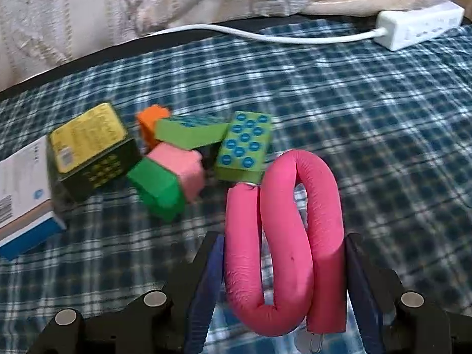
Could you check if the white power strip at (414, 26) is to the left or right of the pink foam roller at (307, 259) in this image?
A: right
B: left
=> A
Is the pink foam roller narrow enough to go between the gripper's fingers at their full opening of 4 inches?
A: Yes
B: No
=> A
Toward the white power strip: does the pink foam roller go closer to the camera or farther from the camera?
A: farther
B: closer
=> A
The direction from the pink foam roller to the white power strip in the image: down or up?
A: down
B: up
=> B
